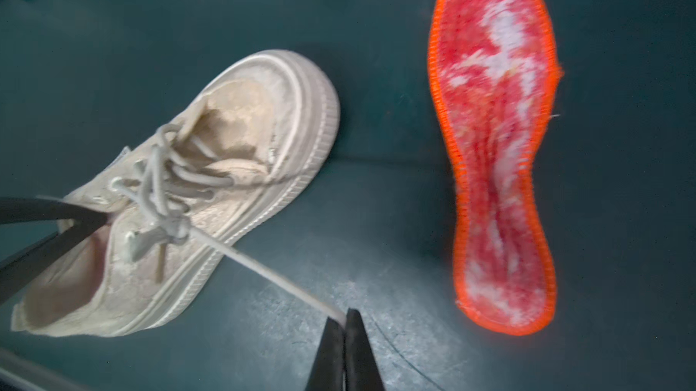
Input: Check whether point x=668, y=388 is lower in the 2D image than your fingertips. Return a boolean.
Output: true
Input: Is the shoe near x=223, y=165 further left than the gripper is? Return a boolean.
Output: true
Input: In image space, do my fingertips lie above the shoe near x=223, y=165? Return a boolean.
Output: false
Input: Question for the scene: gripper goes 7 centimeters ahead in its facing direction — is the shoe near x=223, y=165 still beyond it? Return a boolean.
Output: true
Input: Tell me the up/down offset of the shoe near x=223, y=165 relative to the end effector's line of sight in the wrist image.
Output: 1.7 centimeters up
